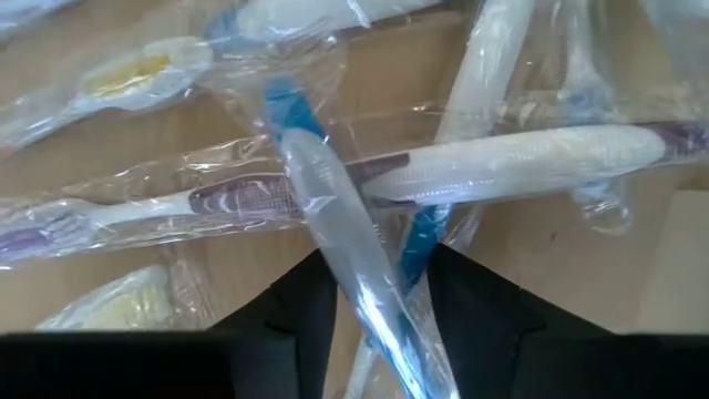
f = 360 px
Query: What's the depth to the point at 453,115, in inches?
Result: roughly 3.6 in
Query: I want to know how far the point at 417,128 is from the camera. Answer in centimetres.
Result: roughly 9.9 cm
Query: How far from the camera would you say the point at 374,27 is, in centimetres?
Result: roughly 9.1 cm
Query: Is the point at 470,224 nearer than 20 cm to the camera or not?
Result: yes
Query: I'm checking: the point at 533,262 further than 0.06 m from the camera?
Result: yes
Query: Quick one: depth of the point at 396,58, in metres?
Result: roughly 0.094 m
